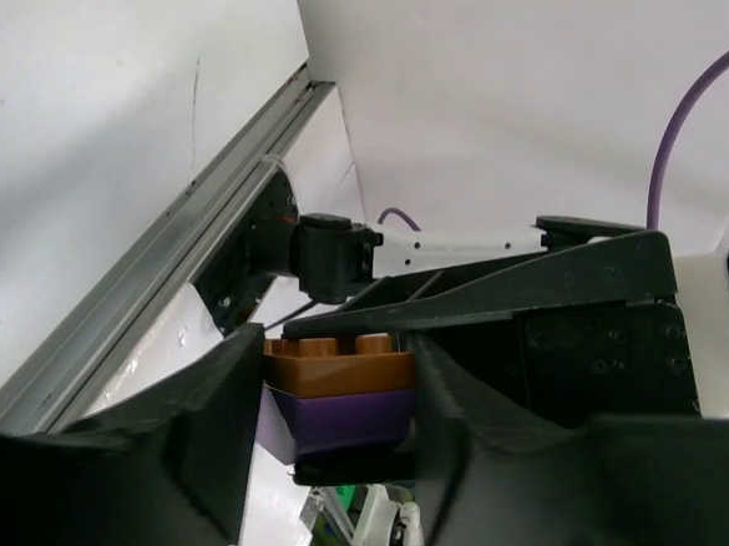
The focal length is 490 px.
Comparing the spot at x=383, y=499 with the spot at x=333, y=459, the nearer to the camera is the spot at x=333, y=459.
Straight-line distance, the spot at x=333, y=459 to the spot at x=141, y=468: 7.3cm.
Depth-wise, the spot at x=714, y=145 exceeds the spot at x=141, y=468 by 53.4cm.
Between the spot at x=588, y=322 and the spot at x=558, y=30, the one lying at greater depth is the spot at x=558, y=30.
